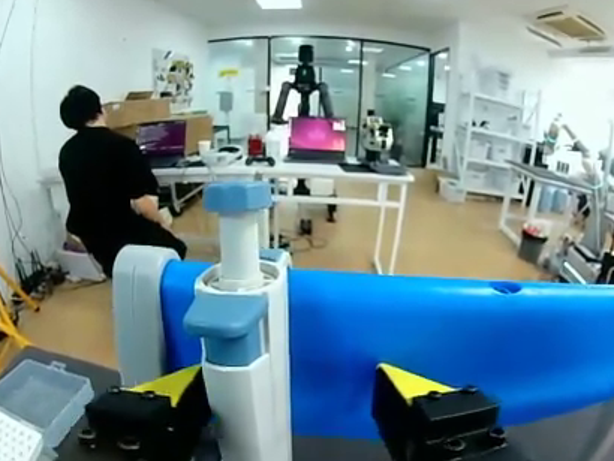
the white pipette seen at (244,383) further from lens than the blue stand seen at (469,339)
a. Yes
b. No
b.
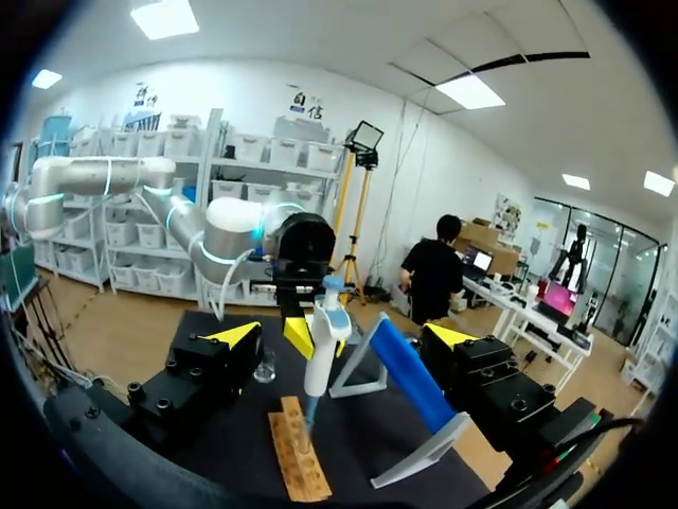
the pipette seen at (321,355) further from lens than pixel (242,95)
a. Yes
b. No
b.
